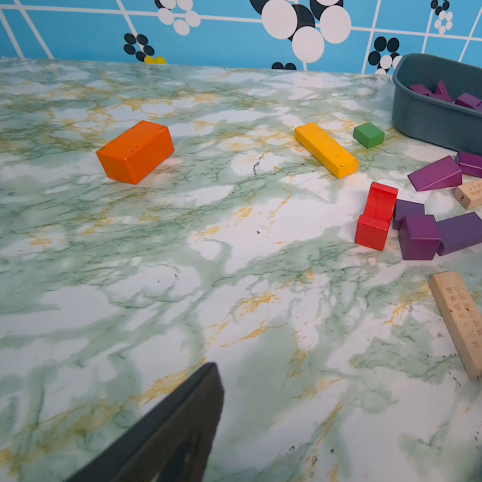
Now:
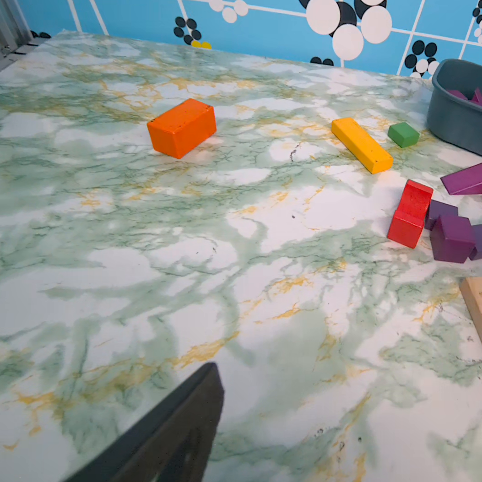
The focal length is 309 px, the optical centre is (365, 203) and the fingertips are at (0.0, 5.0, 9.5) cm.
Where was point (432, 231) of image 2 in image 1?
[400, 231]
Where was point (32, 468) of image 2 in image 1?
out of view
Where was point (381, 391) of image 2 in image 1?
[352, 399]
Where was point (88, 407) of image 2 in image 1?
[47, 458]
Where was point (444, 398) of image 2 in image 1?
[416, 398]
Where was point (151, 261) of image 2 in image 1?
[109, 296]
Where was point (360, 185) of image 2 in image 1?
[326, 192]
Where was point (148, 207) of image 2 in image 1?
[104, 239]
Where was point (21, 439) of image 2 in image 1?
out of view
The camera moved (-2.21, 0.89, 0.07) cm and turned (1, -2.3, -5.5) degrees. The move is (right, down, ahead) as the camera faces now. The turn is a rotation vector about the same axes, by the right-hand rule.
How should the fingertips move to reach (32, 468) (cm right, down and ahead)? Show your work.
Match in image 1: out of view, so can't triangulate
Depth by eye ≈ 14.8 cm
Right of the camera ≈ -16.0 cm
Down from the camera ≈ 11.9 cm
From the fingertips = (right, down, depth) - fingertips = (-16.0, 11.9, 14.8) - (0.0, 5.0, 9.5) = (-16.0, 6.9, 5.3) cm
Between the fingers? no
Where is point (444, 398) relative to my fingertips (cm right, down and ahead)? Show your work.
Match in image 1: (416, 398)
Lens distortion: small
With the camera's turn undone = (416, 398) rotated by (-1, 2.3, 5.5) degrees = (410, 412)
Disparity in x = 410 - 444 = -34 px
Pixels from centre = 410 - 365 = 45 px
Depth = (focal length × move right - pixels from centre × move ahead) / disparity = (309 × (-2.21) - 45 × 0.07) / (-34) = (-682.89 - 3.15) / (-34) = -686.04 / (-34) = 20.2 cm
Right of the camera ≈ 5.2 cm
Down from the camera ≈ 12.0 cm
From the fingertips = (right, down, depth) - fingertips = (5.2, 12.0, 20.2) - (0.0, 5.0, 9.5) = (5.2, 7.0, 10.7) cm
Between the fingers? no
